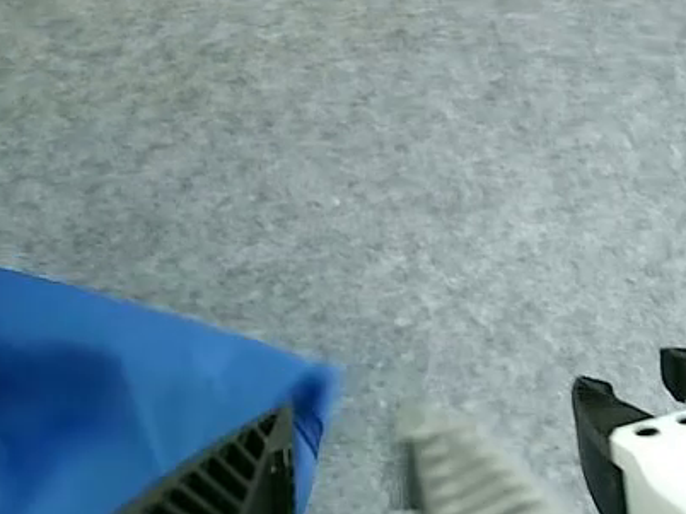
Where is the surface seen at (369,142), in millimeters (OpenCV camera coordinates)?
(10, -45, 307)

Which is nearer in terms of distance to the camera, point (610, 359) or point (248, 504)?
point (248, 504)

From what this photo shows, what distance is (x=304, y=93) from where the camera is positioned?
0.305 metres

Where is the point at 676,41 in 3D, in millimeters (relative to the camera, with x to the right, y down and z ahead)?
(144, -93, 347)

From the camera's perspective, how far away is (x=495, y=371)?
302mm

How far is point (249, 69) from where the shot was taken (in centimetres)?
30.2

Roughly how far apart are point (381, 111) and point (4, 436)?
182mm

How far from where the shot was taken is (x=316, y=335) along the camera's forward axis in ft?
0.946

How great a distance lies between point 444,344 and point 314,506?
0.258 feet

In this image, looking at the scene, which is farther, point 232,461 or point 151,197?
point 151,197

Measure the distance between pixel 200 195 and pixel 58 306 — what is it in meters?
0.068

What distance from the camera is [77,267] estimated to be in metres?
0.274

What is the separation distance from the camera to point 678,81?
0.343m

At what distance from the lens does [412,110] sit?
313mm

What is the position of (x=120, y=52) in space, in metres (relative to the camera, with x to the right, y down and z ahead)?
(-0.083, -0.076, 0.292)

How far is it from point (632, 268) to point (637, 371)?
42 mm

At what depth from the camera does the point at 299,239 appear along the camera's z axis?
0.963ft

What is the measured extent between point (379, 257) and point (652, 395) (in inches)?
4.94

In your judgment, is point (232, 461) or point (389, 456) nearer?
point (232, 461)

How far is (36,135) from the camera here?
0.280 metres

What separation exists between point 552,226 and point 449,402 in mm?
84
